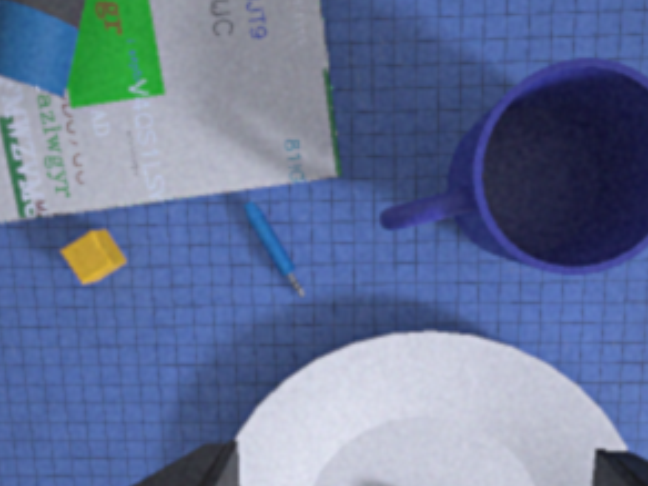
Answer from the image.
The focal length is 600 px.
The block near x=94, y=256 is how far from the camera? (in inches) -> Around 12.0 in
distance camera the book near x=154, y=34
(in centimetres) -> Around 30.2 cm
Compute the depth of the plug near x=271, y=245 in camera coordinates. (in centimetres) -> Around 30.7 cm
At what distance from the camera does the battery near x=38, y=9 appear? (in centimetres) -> Around 27.4 cm
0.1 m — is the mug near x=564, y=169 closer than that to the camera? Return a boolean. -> False
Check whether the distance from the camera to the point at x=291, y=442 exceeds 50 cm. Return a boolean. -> False
